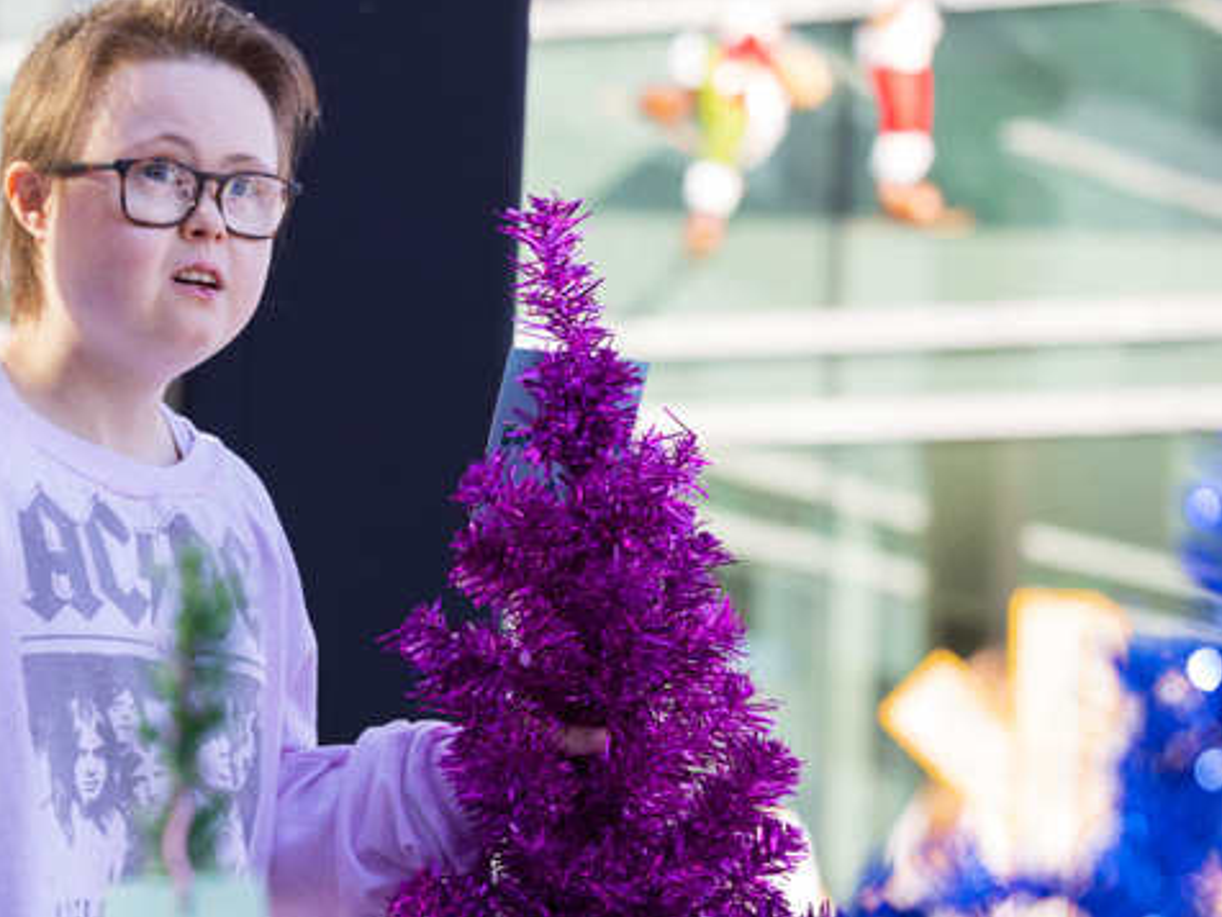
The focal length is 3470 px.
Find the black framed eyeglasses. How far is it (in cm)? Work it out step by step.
Location: (186, 191)
Endpoints: (50, 170), (288, 209)
Size in the image = √((288 − 50)² + (209 − 170)²) = 241 px
True size ≈ 14.0 cm
Depth = focal length × true size / size in the image = 3470 × 14.0 / 241 = 201.6 cm
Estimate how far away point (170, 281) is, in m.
2.005
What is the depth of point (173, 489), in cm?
207.0
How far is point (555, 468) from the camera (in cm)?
180.5
